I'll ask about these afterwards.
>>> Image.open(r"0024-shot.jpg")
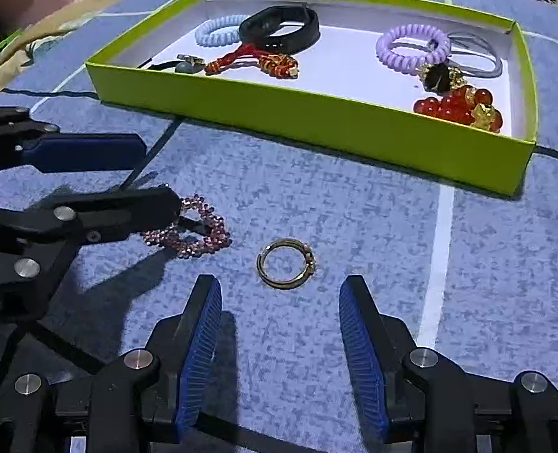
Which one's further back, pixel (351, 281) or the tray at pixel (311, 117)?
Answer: tray at pixel (311, 117)
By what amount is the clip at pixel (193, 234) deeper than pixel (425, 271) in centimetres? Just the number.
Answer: 2.2
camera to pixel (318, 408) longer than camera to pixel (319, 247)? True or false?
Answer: false
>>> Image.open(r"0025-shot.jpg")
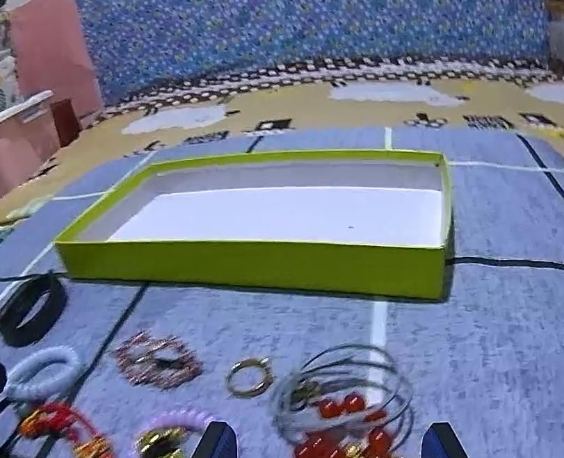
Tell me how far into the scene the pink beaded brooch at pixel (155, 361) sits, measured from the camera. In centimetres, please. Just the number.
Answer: 20.9
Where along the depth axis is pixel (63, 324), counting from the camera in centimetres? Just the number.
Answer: 26.1
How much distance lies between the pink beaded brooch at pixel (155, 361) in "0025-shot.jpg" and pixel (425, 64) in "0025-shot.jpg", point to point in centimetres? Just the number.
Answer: 136.8
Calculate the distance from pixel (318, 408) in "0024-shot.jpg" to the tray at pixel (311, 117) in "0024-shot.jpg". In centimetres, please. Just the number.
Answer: 12.6
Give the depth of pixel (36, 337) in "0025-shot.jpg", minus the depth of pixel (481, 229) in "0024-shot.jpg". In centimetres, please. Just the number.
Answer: 10.5
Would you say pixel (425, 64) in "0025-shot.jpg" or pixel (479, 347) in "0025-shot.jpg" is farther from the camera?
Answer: pixel (425, 64) in "0025-shot.jpg"
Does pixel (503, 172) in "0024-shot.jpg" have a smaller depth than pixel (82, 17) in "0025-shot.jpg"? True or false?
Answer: true
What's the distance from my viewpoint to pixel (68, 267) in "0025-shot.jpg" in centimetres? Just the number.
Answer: 30.7
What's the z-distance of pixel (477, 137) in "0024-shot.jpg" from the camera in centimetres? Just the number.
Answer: 14.0
